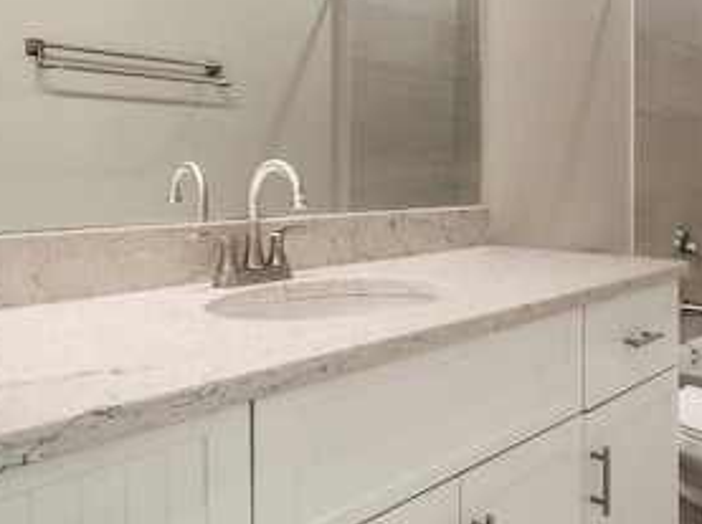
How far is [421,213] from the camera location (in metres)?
1.66

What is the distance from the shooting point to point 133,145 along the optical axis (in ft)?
4.02

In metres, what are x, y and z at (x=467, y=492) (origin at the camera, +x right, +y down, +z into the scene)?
(0.16, 0.30, 1.02)

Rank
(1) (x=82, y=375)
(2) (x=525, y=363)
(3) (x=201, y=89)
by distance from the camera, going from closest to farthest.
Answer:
(1) (x=82, y=375) < (2) (x=525, y=363) < (3) (x=201, y=89)

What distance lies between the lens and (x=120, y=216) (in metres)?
1.22

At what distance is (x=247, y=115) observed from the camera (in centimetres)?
136

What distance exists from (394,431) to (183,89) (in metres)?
0.70

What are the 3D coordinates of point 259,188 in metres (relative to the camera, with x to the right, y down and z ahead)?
(-0.15, -0.14, 1.34)

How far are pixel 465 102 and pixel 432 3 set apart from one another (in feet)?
0.81

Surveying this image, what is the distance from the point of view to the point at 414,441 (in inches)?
37.0

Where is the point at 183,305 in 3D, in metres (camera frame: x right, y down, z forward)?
(-0.23, 0.05, 1.12)

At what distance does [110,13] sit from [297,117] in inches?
15.3

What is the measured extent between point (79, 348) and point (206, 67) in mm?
622

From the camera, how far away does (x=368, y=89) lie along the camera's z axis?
1579mm

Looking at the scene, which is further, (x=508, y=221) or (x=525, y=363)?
(x=508, y=221)

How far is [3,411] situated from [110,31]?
2.35ft

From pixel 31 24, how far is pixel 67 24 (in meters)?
0.05

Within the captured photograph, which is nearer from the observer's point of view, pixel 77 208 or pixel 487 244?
pixel 77 208

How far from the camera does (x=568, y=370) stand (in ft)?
3.86

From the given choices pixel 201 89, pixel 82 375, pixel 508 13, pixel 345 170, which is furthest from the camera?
pixel 508 13

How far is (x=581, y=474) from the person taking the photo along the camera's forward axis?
1.22 metres

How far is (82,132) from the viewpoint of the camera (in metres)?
1.17

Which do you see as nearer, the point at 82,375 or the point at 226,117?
the point at 82,375
